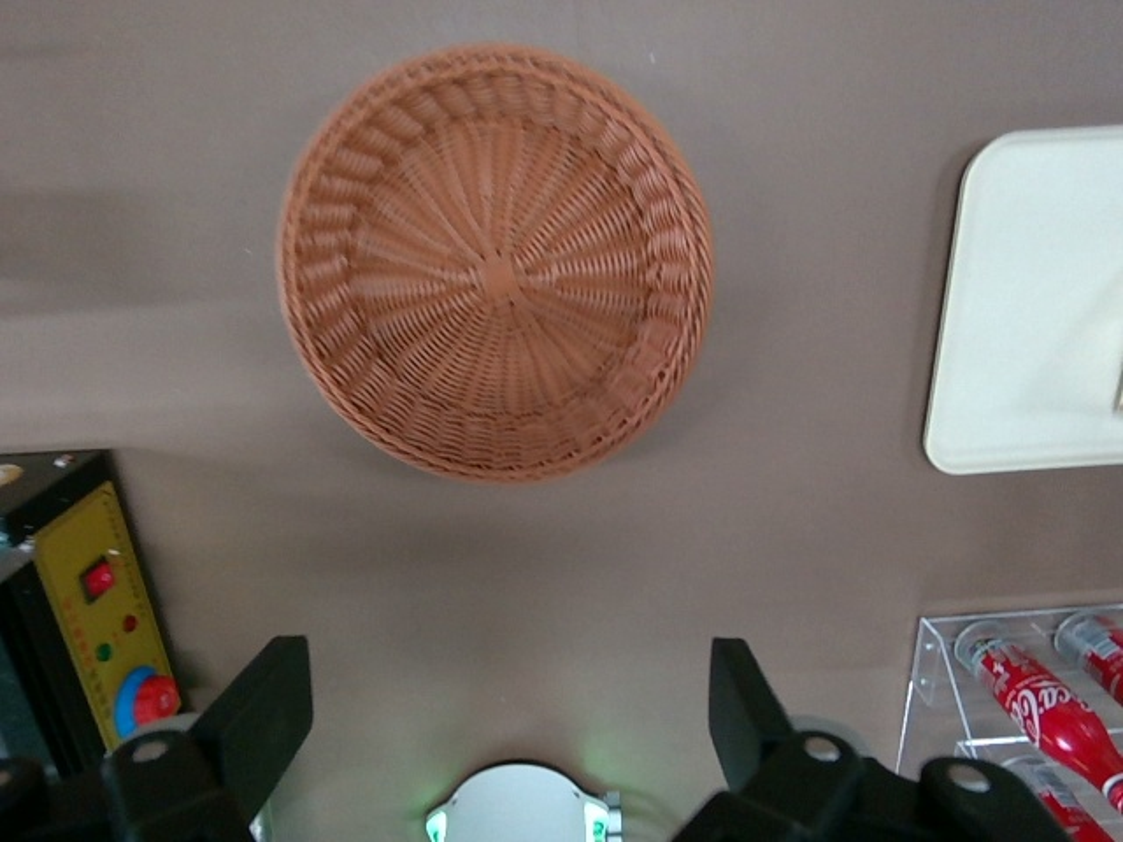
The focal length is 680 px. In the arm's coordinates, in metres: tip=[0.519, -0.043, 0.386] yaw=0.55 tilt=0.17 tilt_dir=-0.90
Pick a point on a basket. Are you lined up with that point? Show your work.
Basket: at (495, 264)
Spot straight below the gripper: (536, 333)
Gap right in the picture ≈ -0.029 m
Gap up in the picture ≈ 0.053 m
Picture right, in the arm's axes = (cos(yaw), sin(yaw)) = (cos(0.55), sin(0.55)) = (0.853, 0.523)
Picture up, in the arm's axes = (-sin(yaw), cos(yaw)) = (-0.523, 0.853)
Move = gap right × picture right + gap up × picture up = -0.029 × (0.853, 0.523) + 0.053 × (-0.523, 0.853) = (-0.052, 0.030) m
New position = tip + move = (0.519, -0.043) + (-0.052, 0.030) = (0.467, -0.013) m
Length of the move = √((-0.052)² + 0.030²) = 0.060 m
Lined up (within 0.02 m)? 0.060 ≥ 0.02, so no
